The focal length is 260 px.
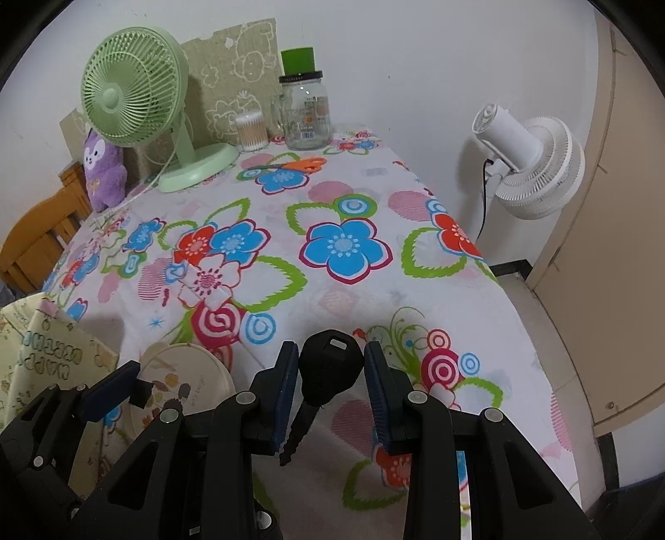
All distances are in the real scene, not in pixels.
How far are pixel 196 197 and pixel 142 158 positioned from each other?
31.8cm

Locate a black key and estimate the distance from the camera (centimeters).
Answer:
(330, 366), 11.6 centimeters

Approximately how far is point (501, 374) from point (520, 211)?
48.5cm

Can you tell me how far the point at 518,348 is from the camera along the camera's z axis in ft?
0.482

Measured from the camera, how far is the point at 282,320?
0.182m

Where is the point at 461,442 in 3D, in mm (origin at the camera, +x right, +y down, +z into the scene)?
(42, 51, 63)

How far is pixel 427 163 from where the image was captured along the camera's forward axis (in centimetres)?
58.3

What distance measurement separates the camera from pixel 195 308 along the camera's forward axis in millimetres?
196

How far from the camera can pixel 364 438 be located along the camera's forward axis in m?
0.126

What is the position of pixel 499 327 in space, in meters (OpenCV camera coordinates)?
(0.127, 0.033, 0.160)

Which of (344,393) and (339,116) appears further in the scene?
(339,116)

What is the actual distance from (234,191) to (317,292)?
8.71 inches

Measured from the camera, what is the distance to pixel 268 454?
6.6 centimetres

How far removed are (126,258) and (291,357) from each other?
0.980 feet

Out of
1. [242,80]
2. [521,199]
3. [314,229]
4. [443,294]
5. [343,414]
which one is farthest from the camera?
[521,199]

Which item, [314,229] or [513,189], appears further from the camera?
[513,189]

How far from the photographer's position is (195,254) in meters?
0.241

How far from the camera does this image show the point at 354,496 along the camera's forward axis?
103 millimetres
